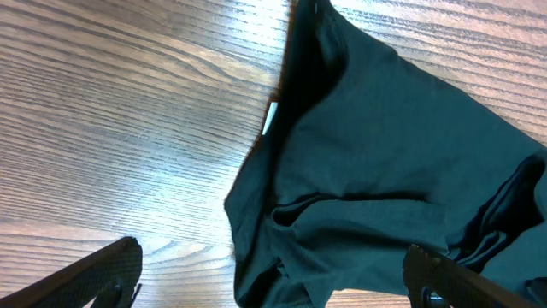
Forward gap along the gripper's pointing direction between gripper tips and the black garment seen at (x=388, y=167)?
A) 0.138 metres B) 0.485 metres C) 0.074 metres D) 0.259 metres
A) 0.138 metres
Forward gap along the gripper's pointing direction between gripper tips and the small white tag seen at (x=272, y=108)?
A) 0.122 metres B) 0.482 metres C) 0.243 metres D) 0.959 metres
A) 0.122 metres
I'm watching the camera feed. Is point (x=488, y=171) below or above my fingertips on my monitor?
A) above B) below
A) above
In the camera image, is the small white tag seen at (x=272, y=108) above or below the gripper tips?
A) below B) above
B) above
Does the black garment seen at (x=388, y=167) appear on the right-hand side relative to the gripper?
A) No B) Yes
B) Yes
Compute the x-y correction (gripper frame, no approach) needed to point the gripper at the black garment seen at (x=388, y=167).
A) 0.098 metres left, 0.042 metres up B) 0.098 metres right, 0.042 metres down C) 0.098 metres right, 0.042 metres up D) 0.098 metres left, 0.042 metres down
B) 0.098 metres right, 0.042 metres down
